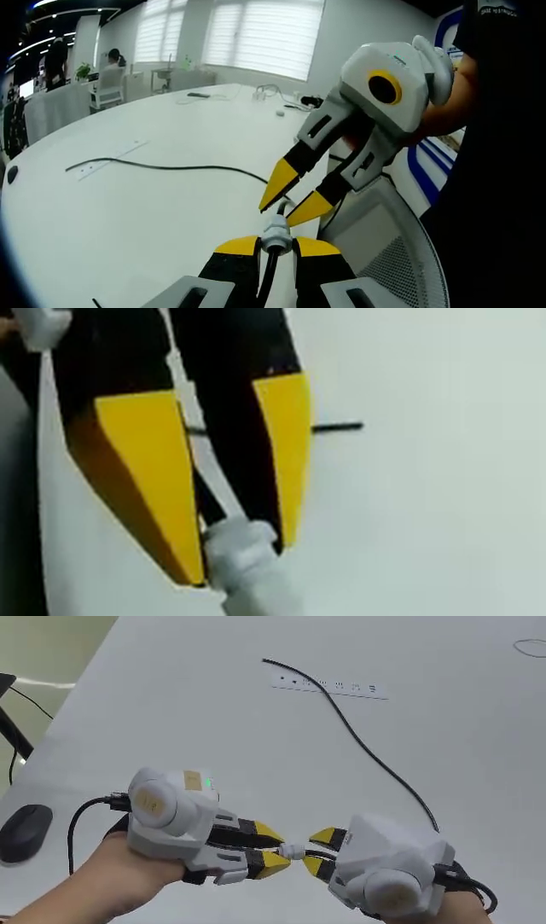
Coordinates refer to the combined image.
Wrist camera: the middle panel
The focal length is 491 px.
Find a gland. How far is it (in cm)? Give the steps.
Pixel: (248, 579)
Edge pixels: (225, 593), (284, 566)
Size in the image = √((284 − 225)² + (593 − 566)²) = 65 px
Physical size ≈ 1.6 cm
Distance = focal length × physical size / size in the image = 491 × 1.6 / 65 = 12.1 cm
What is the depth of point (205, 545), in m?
0.113
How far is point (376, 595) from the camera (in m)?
0.316
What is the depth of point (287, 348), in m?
0.140
